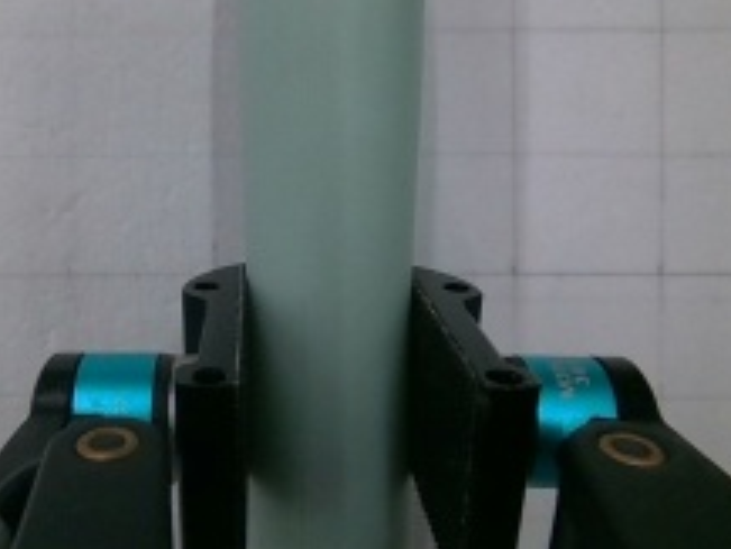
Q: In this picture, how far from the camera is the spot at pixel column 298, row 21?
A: 3.2 in or so.
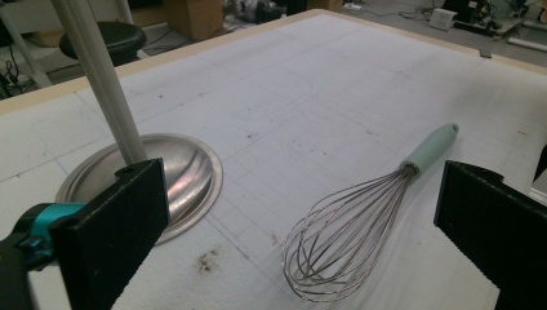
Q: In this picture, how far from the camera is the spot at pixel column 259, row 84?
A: 16.7 in or so.
